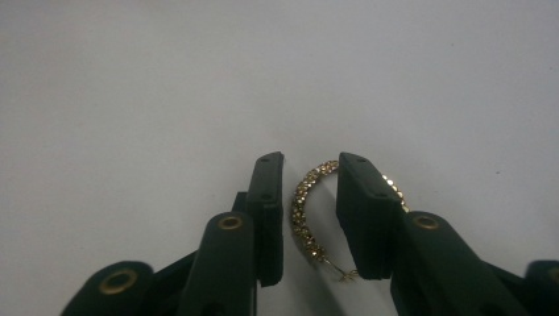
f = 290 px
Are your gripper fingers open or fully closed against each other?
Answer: Open, with a gap
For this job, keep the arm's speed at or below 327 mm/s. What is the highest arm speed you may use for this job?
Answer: The highest arm speed I may use is 327 mm/s.
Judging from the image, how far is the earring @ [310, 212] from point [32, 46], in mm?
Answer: About 175 millimetres.
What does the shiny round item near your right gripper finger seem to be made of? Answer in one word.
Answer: Metal
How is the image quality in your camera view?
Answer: The image is rather dim and slightly soft, with some grain.
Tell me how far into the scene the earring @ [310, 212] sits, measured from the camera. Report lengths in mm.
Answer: About 111 millimetres.
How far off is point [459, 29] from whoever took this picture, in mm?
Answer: About 170 millimetres.
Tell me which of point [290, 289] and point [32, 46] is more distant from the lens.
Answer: Point [32, 46].
